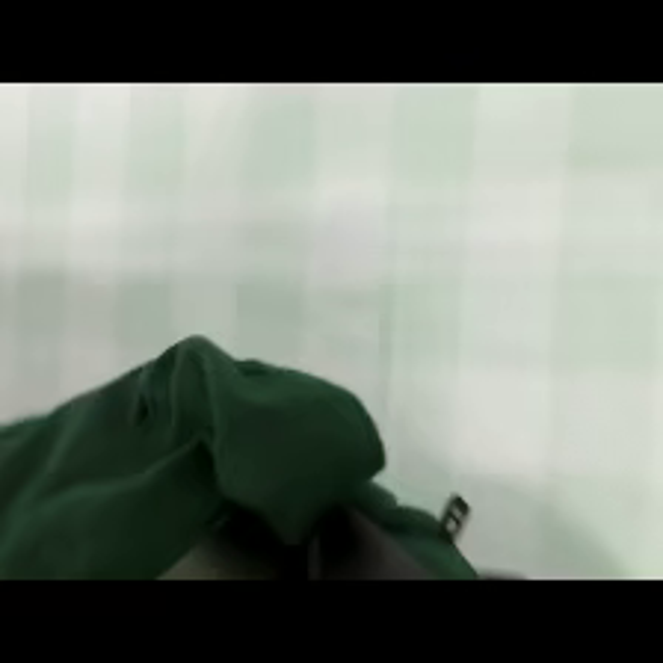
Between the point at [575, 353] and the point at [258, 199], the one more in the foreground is the point at [575, 353].
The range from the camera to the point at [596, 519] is 27.8 cm.
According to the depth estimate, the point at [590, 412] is 28.1 cm from the camera.
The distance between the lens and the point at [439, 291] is 31.0 cm.
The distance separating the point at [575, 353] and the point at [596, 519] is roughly 6.8 cm.
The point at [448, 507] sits 30.6 cm from the camera.
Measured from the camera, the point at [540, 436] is 28.9 cm away.
